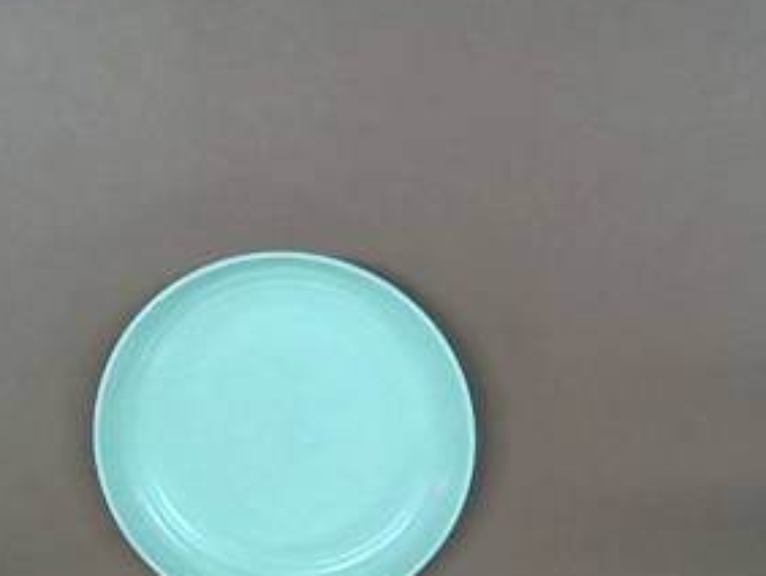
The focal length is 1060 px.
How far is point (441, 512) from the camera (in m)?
0.554
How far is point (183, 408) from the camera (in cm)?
56.2
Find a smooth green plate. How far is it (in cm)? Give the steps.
Location: (286, 422)
Edges: (93, 437), (473, 437)
Size in pixels = 473 - 93 = 380 px
Physical size ≈ 19.9 cm
Depth = focal length * physical size / size in pixels = 1060 * 19.9 / 380 = 55.5 cm
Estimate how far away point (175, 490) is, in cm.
56.9
